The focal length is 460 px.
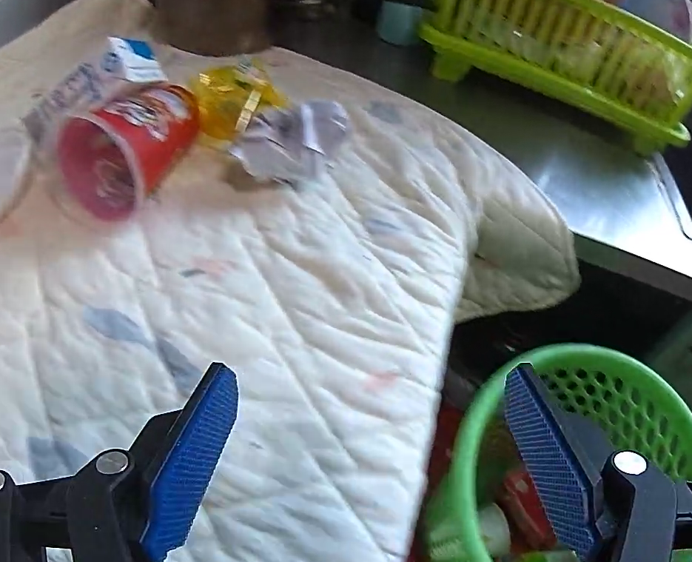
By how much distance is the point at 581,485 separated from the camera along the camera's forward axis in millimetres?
70

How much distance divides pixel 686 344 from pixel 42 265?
0.66 meters

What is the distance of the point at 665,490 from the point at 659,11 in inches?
29.65

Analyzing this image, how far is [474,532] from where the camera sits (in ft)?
0.87

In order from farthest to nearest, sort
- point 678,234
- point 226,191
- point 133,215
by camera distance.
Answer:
point 678,234 → point 226,191 → point 133,215

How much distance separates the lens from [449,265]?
324 mm

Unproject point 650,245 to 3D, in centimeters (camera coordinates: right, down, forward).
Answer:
(31.5, -3.2, 39.6)

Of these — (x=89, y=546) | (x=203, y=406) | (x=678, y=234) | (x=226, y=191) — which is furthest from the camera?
(x=678, y=234)

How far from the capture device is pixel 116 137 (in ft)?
0.79

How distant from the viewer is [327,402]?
0.789 ft

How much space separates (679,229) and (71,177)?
1.991 feet

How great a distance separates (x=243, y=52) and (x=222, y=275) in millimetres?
332

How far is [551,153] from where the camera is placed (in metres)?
0.47

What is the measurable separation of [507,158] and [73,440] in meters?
0.45

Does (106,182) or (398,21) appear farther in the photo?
(398,21)

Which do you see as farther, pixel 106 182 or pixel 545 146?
pixel 545 146

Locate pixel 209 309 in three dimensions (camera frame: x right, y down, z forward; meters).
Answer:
(-0.082, 0.017, 0.266)

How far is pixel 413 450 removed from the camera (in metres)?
0.23

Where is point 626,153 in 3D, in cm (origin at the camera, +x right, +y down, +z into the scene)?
(37.6, -16.7, 51.2)

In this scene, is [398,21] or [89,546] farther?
[398,21]

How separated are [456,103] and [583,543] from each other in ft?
1.68

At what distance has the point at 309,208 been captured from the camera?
1.081ft

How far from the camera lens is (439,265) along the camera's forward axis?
0.32 meters
